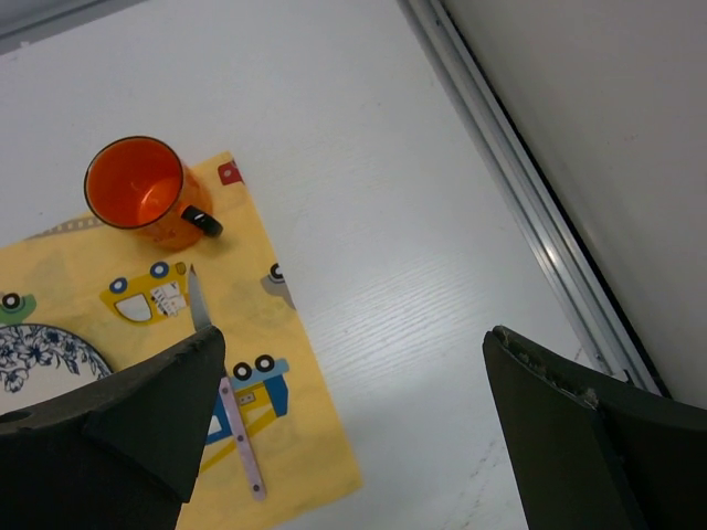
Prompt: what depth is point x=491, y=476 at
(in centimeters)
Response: Approximately 38.7 cm

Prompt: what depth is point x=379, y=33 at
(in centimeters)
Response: Approximately 49.0 cm

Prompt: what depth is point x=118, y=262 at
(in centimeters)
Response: Approximately 44.0 cm

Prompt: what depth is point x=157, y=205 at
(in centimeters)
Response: Approximately 45.2 cm

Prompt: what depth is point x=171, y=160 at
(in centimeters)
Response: Approximately 40.5 cm

